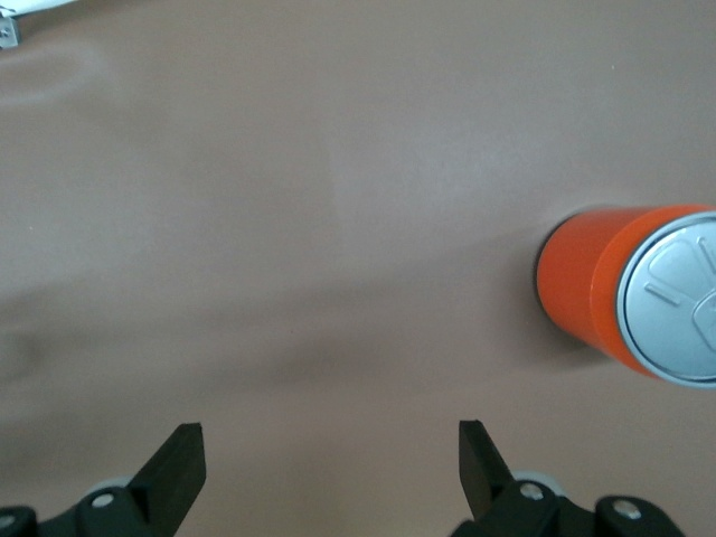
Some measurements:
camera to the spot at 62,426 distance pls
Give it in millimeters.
Somewhere near 673 millimeters.

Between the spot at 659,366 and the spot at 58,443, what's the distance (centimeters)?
That's roughly 82.8 centimeters.

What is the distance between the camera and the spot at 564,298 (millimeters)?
Its depth is about 507 millimeters.

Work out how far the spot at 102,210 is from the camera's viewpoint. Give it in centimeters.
It's 62.6 centimeters away.

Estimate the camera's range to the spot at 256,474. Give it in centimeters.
Close to 66.3 centimeters.

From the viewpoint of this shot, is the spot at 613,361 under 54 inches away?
yes

